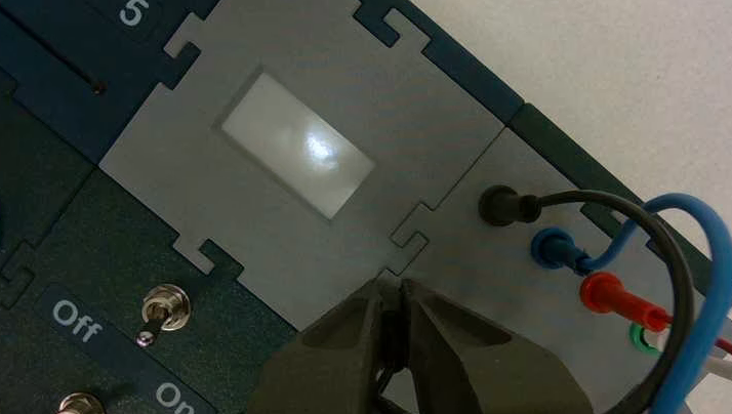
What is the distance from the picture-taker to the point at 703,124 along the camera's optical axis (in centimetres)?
22.3

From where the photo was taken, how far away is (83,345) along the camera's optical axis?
0.15m

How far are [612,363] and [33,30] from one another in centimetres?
22.5

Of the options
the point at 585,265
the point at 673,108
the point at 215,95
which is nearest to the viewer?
the point at 585,265

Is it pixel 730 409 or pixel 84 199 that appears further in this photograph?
pixel 730 409

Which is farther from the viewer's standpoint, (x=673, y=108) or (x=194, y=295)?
(x=673, y=108)

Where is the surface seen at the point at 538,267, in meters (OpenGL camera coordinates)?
(0.058, -0.021, -0.146)

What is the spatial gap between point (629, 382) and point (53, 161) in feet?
0.70

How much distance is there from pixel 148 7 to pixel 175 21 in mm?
10

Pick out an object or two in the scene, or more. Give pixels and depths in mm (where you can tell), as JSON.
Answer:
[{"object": "light grey panel", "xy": [510, 293], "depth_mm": 146}, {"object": "blue plug", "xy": [556, 249], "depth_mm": 139}, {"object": "black wire", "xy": [682, 272]}]

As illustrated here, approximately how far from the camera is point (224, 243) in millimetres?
149

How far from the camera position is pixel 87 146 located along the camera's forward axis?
14.8cm

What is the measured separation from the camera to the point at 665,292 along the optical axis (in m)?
0.14

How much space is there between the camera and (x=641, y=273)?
0.474ft

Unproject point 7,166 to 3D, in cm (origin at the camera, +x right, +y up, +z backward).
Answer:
(-12.4, 1.4, -15.0)

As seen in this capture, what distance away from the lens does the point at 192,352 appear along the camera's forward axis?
15.3 centimetres

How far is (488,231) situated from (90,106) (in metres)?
0.14

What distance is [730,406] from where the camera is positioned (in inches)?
9.19
